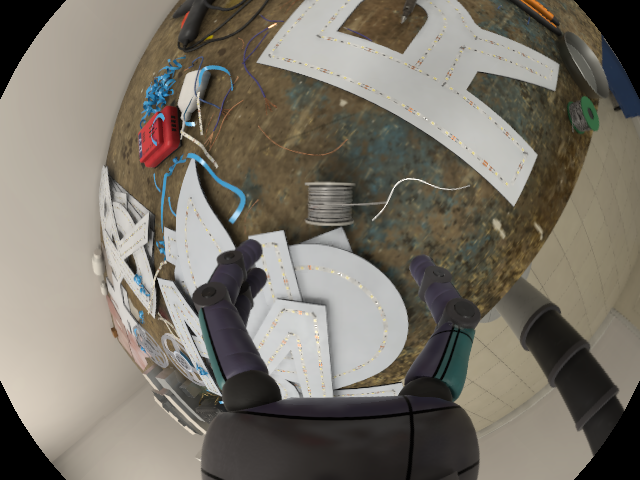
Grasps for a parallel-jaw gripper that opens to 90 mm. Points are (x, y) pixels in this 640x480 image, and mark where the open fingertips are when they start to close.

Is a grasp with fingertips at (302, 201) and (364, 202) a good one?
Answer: Yes

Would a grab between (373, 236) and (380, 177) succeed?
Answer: No

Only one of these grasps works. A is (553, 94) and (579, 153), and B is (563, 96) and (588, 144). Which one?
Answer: B

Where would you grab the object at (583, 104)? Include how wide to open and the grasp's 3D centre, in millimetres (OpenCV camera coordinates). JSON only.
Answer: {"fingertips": [[569, 93], [586, 140]], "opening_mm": 66, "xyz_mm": [337, -160, 79]}

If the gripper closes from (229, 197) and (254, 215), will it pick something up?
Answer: Yes

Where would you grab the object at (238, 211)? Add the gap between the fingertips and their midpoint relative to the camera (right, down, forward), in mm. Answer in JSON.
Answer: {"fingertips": [[229, 198], [253, 225]], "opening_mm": 50, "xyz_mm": [-98, -36, 246]}

